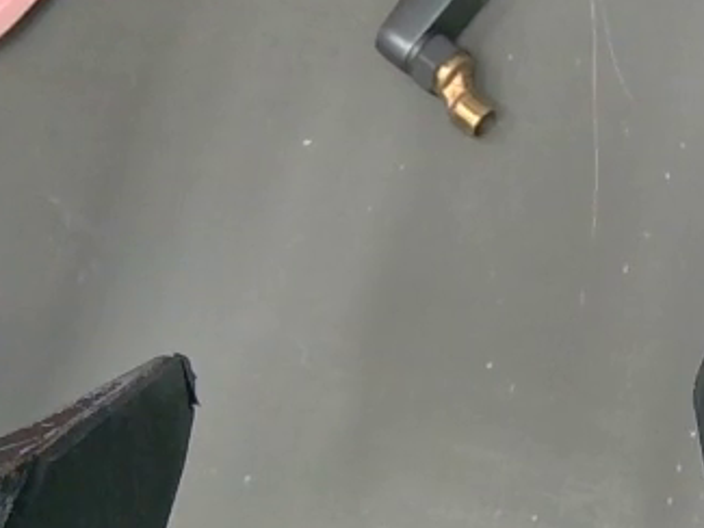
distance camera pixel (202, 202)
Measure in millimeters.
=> 511 mm.
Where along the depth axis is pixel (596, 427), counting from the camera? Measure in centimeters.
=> 36.9 cm.
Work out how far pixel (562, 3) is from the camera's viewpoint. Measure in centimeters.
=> 43.1 cm.
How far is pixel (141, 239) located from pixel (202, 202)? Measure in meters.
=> 0.045 m.
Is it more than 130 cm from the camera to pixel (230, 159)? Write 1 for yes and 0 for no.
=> 0
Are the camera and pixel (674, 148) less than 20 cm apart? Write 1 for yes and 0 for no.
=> 0
